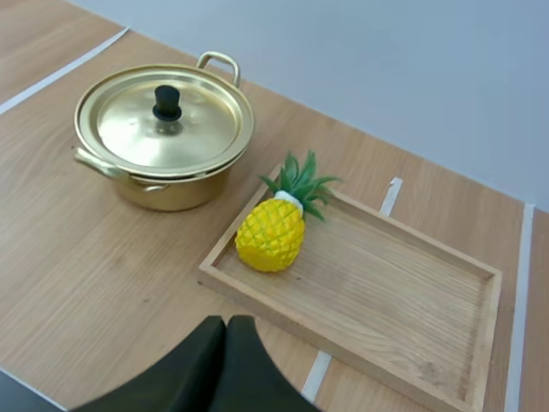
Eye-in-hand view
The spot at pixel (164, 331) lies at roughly 13.7 in from the camera.
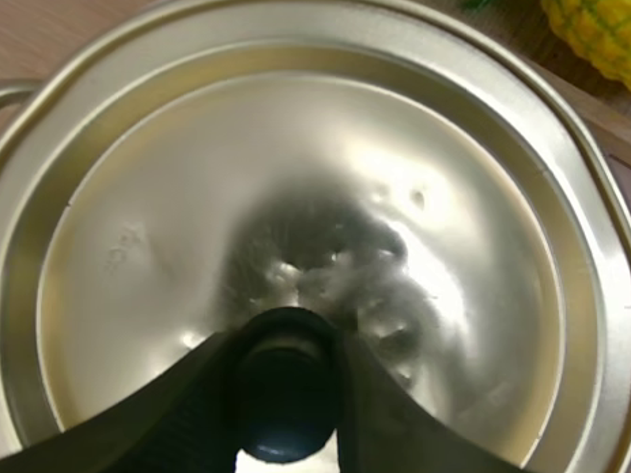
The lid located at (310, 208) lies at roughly 5.3 in from the camera.
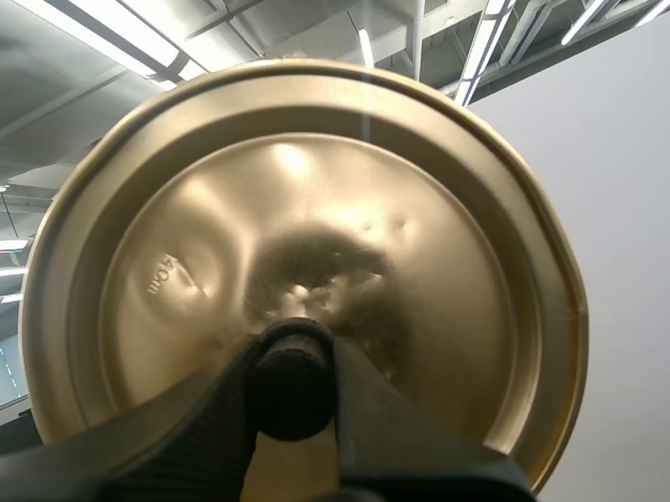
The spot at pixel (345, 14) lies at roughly 127.2 in from the camera.
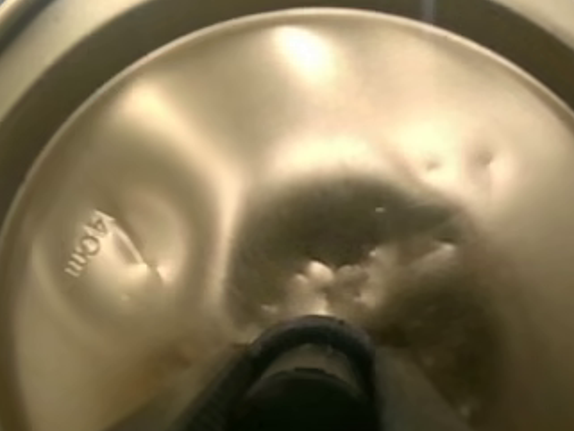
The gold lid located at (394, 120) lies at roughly 6.0 in from the camera.
